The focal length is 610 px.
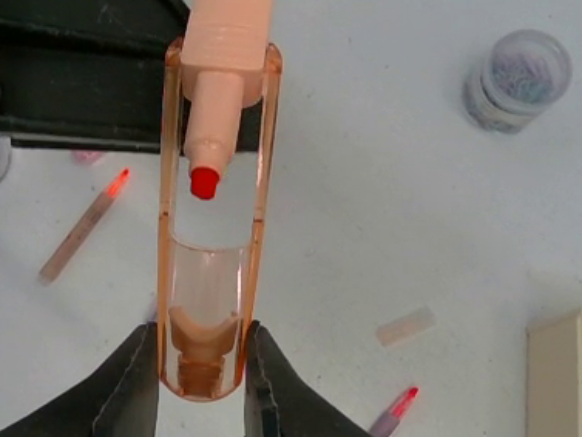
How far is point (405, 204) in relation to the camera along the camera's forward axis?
46.3 centimetres

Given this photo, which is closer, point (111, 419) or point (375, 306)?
point (111, 419)

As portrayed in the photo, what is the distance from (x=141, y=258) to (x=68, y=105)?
29.9 cm

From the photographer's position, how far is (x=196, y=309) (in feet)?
0.44

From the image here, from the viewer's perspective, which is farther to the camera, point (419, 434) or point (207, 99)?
point (419, 434)

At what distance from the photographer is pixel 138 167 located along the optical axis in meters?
0.46

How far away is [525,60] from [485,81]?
2.9cm

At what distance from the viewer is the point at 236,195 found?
1.495 feet

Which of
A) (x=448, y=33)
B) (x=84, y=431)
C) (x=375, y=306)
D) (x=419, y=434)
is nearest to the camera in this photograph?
(x=84, y=431)

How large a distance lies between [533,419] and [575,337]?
0.243ft

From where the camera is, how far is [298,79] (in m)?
0.49

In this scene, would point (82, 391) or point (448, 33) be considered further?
point (448, 33)

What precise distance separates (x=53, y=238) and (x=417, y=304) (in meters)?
0.27

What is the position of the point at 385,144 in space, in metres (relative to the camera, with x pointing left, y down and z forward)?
(-0.071, -0.056, 0.478)

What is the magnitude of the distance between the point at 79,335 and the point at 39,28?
0.32 metres

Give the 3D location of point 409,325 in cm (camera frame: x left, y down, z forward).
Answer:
(-8.3, 7.6, 43.3)

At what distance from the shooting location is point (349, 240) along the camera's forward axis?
0.45 m

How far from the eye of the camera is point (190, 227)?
1.461ft

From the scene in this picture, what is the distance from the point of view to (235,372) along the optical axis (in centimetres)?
13.8

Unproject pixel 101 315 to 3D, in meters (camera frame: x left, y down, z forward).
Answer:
(0.137, 0.070, 0.420)

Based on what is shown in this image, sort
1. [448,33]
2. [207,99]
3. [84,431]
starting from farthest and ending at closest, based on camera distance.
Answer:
[448,33] > [207,99] > [84,431]

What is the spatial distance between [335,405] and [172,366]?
298 mm

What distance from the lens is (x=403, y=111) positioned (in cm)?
48.7
